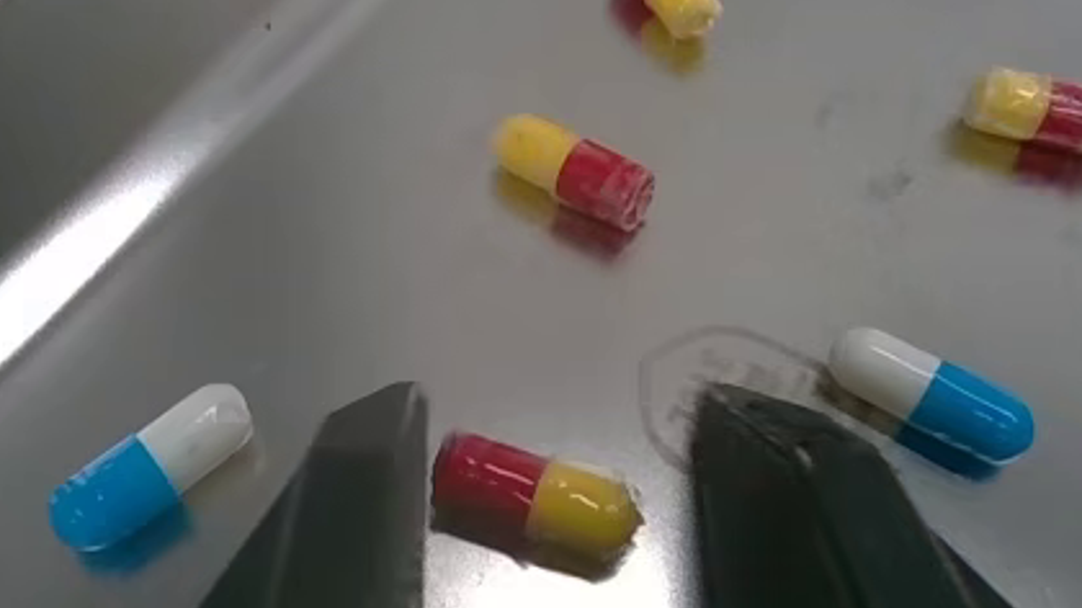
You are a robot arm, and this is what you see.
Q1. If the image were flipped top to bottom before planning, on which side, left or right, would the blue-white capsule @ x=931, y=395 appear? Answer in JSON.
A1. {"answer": "right"}

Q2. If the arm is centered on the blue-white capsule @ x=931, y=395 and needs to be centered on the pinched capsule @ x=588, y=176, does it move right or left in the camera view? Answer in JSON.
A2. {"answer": "left"}

